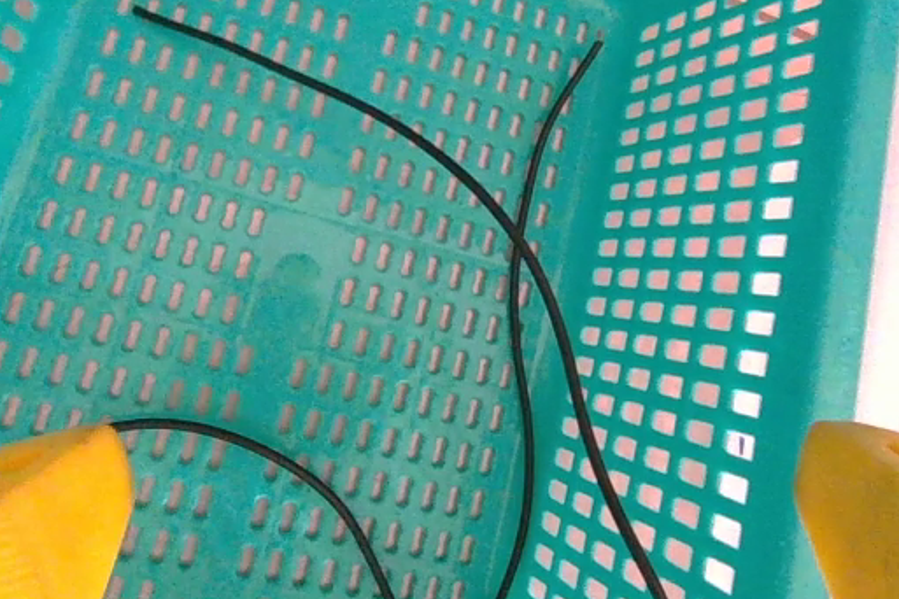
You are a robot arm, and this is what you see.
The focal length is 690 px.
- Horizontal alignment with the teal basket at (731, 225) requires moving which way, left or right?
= right
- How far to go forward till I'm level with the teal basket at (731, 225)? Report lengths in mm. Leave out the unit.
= 108
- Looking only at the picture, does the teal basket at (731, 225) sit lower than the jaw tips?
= no
